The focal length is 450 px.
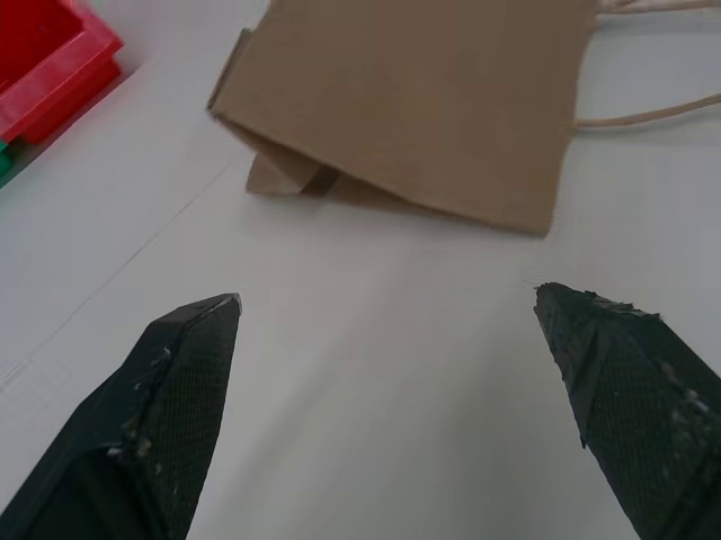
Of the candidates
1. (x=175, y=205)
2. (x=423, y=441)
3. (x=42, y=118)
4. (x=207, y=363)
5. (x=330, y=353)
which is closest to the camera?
(x=207, y=363)

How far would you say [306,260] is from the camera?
22.7 cm

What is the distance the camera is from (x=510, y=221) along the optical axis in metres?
0.19

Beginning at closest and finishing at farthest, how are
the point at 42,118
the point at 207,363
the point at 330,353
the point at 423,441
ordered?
1. the point at 207,363
2. the point at 423,441
3. the point at 330,353
4. the point at 42,118

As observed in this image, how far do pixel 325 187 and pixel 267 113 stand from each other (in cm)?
6.7

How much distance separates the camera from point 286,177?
0.694 ft

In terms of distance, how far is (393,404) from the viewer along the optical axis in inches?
6.78

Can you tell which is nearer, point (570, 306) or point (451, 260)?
point (570, 306)

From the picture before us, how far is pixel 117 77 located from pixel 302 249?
28.2 centimetres

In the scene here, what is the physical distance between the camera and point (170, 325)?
2.95 inches

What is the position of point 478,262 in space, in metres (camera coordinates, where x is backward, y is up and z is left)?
(-0.194, 0.005, -0.052)

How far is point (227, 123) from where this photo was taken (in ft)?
0.62

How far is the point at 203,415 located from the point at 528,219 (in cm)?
15.9

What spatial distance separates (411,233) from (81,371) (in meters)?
0.19

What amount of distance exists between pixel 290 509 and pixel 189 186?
0.686 ft

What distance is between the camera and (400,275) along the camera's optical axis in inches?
8.02

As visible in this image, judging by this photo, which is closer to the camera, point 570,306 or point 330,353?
point 570,306

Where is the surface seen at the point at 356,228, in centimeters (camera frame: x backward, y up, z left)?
(-22.7, 2.2, 0.1)

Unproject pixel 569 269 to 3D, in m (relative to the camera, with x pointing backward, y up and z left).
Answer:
(-0.178, 0.002, -0.084)

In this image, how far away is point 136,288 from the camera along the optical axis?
26.0cm

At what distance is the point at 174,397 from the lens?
2.59 inches

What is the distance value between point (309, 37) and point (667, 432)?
0.20m

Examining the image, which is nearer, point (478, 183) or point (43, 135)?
point (478, 183)
